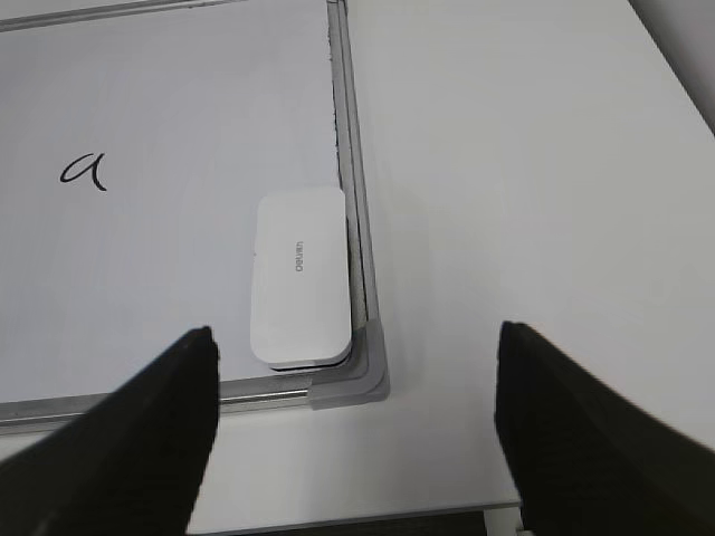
Operator: Measure the gap from the fingertips to the eraser. Measure in cm. Leave out the unit.
Robot: 22.6
